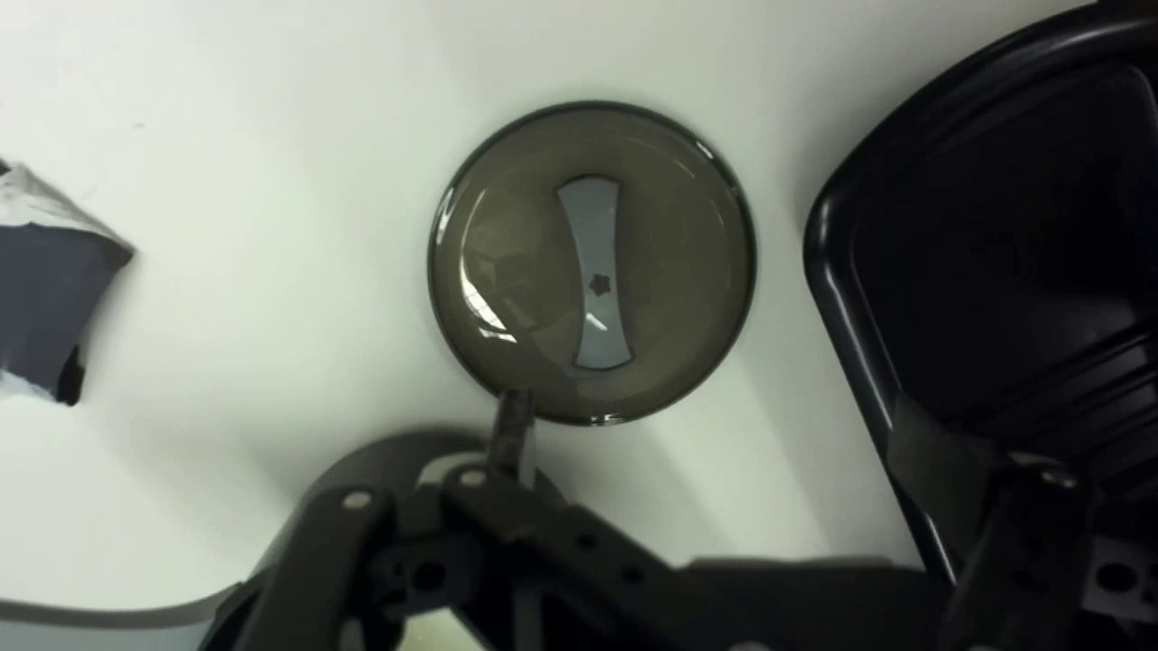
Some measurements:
Set the gripper width for the lid: how wide is it?
Answer:
Probably around 110 mm.
what is distance of the lid to the camera
Answer:
219 mm.
